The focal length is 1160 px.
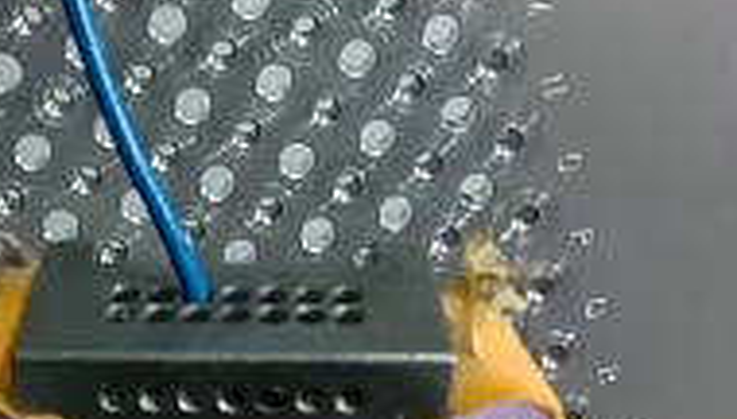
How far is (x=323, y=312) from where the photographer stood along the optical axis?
0.122 metres

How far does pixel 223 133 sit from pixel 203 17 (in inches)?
1.11

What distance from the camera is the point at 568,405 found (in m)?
0.316

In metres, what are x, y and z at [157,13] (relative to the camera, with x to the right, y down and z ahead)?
(-0.048, -0.045, 0.263)

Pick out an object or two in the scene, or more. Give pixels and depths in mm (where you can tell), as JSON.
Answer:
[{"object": "dark grey rectangular connector block", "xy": [226, 347], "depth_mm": 116}, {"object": "thin blue cable", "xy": [87, 36]}]

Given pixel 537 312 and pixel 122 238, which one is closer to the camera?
pixel 122 238

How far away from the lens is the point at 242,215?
11.18 inches

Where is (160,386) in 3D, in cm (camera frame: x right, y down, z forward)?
(-2.1, 1.8, 11.6)

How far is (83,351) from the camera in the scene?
11.4cm

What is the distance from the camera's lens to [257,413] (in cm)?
11.8

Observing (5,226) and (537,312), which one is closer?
(5,226)

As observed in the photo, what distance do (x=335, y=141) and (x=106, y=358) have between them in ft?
0.560

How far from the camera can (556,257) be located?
299 millimetres

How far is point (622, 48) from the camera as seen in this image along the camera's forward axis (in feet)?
0.925

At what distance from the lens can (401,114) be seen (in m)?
0.280

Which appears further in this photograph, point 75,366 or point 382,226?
point 382,226

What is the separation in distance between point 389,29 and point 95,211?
0.273 feet

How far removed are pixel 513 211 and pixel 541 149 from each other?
17mm
